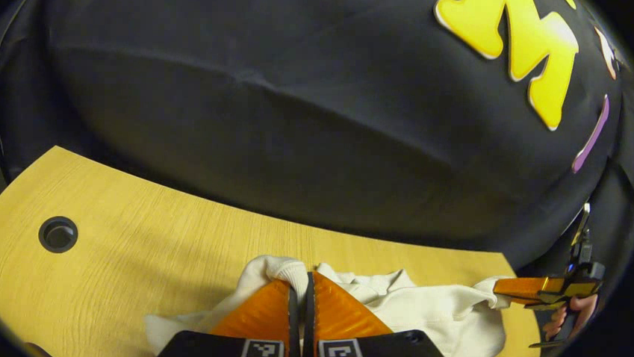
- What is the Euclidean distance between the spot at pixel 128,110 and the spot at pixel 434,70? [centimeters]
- about 35.7 cm
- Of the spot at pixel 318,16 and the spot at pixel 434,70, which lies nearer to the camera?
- the spot at pixel 318,16
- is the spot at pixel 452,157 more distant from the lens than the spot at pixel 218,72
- yes
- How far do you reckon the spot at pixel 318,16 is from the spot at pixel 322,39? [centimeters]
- about 2.8 cm
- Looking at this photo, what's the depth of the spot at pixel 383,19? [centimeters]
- about 18.2 cm
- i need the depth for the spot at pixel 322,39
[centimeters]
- about 19.4 cm
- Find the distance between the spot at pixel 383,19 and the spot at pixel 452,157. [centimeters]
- about 22.0 cm
